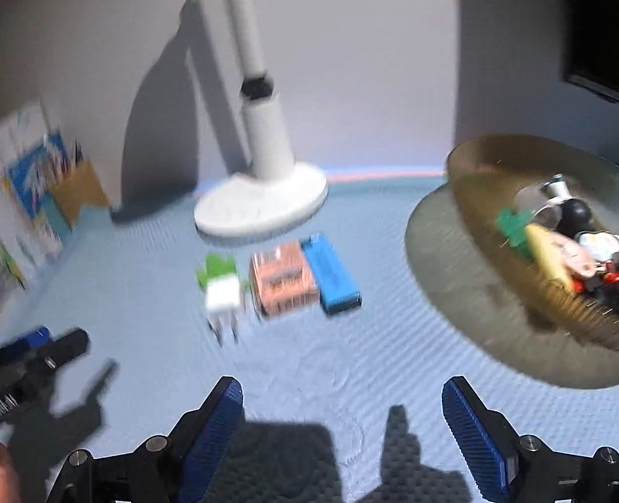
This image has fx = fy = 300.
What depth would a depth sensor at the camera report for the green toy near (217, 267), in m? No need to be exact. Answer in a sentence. The green toy near (217, 267) is at a depth of 0.25 m.
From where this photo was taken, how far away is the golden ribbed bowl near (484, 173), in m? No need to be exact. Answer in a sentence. The camera sees the golden ribbed bowl near (484, 173) at a depth of 0.27 m.
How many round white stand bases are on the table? There is one round white stand base on the table.
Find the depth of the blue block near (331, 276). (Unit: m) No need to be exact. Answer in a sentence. Relative to the camera, the blue block near (331, 276) sits at a depth of 0.22 m.
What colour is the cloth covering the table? Light blue
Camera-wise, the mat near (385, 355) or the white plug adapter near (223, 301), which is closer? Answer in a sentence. Comparing the mat near (385, 355) and the white plug adapter near (223, 301), the smaller distance from the camera belongs to the mat.
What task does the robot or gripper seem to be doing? It seems to be getting ready to pick up one of the small objects on the table.
